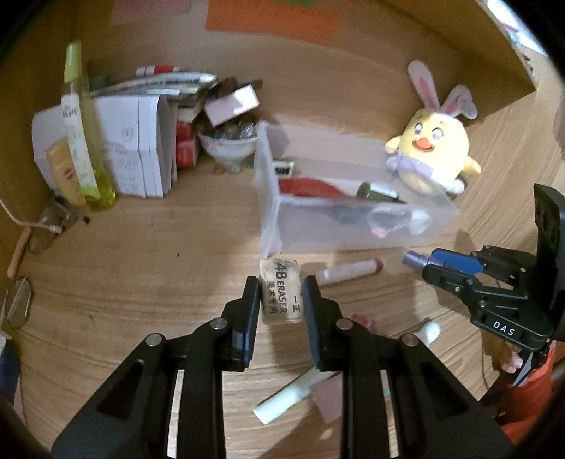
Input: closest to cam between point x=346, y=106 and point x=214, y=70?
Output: point x=214, y=70
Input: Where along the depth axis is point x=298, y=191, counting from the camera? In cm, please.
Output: 22.2 centimeters
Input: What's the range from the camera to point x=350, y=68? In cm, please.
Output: 29.6 centimeters
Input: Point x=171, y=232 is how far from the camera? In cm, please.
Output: 21.5 centimeters
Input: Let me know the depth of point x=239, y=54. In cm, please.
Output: 25.7 centimeters
